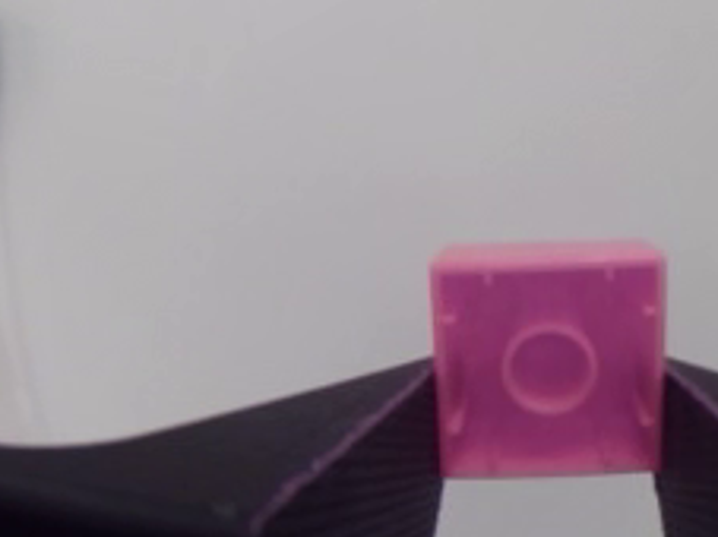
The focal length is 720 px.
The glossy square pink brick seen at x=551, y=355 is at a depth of 92 mm.
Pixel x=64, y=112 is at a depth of 176 mm.
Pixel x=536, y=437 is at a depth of 95 mm.
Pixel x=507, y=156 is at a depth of 147 mm.
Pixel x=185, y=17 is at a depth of 164 mm.
